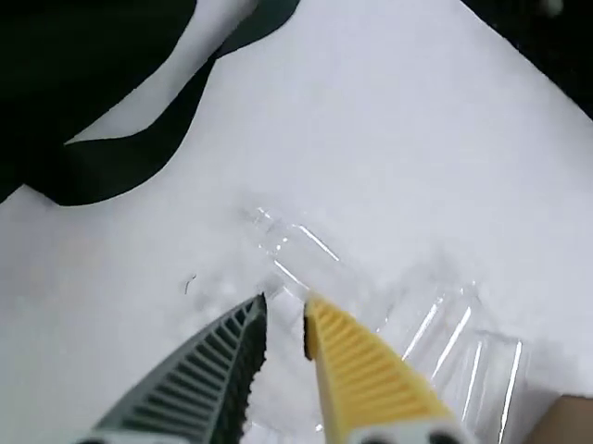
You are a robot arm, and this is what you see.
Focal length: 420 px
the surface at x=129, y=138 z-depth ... 28.9 centimeters.
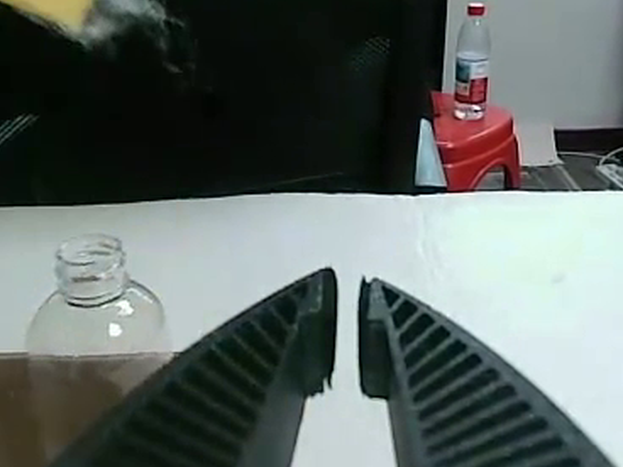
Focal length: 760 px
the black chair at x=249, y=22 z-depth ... 57.1 centimeters.
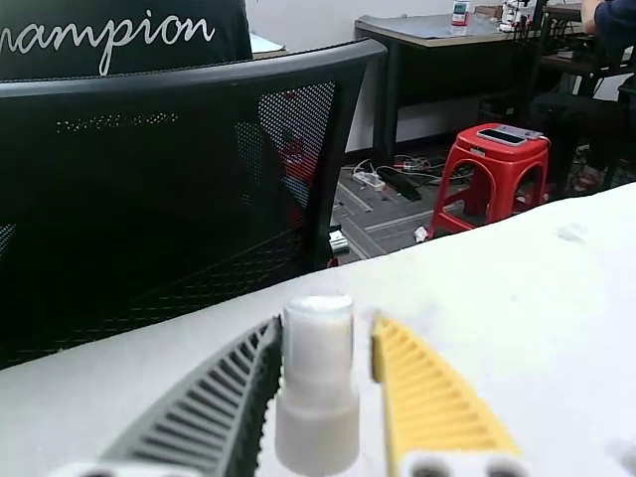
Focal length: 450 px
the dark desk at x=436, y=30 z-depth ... 176.4 centimeters.
